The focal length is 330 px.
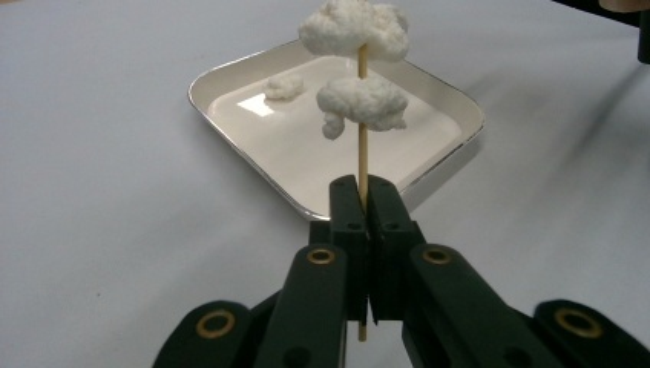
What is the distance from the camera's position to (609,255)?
6.77 inches

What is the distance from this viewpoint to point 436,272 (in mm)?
65

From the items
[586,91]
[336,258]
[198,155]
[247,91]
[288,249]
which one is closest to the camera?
[336,258]

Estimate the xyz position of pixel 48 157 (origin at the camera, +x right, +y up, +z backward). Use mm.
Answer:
(-155, 15, -184)

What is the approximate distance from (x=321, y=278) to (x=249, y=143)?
15.2 cm

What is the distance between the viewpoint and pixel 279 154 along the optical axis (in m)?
0.198

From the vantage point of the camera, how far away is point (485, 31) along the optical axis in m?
0.348

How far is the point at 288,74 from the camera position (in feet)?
0.835

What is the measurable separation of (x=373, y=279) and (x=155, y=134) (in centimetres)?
17.7

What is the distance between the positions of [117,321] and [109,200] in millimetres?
66

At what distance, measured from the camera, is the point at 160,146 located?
0.197 meters

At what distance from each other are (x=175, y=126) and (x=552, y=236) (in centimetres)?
22.8

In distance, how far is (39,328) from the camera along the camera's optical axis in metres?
0.128

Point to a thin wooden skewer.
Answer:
(364, 154)

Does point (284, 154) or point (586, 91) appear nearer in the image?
point (284, 154)

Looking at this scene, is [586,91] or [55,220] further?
[586,91]

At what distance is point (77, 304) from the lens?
135mm

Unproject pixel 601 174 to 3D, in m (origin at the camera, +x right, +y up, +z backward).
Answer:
(0.178, 0.007, -0.213)
